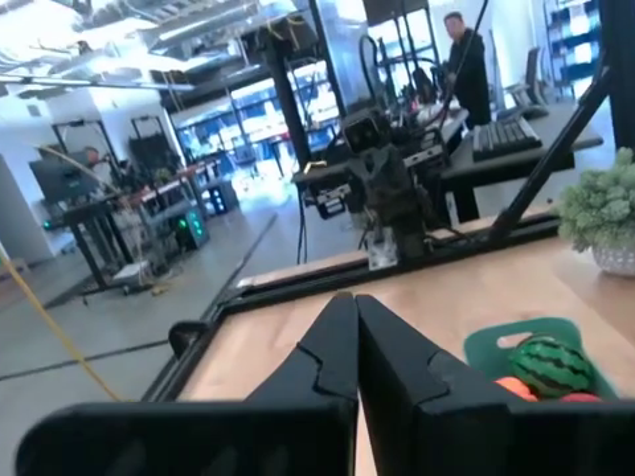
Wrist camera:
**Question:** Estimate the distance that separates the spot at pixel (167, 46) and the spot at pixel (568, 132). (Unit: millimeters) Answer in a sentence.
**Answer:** Measured in 3D, the distance from the spot at pixel (167, 46) to the spot at pixel (568, 132) is 5224 mm.

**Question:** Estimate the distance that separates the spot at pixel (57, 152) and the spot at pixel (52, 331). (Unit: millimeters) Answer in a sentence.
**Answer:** Measured in 3D, the distance from the spot at pixel (57, 152) to the spot at pixel (52, 331) is 1623 mm.

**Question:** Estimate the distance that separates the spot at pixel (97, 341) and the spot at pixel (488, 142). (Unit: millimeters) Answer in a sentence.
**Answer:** Measured in 3D, the distance from the spot at pixel (97, 341) to the spot at pixel (488, 142) is 3192 mm.

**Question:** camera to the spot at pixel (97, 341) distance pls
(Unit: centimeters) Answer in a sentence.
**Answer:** The spot at pixel (97, 341) is at a depth of 326 cm.

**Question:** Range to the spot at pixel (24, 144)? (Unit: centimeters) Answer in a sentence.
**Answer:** From where the picture was taken, the spot at pixel (24, 144) is about 526 cm away.

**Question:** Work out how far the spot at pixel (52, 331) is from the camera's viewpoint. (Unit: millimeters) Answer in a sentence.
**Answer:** The depth of the spot at pixel (52, 331) is 3822 mm.

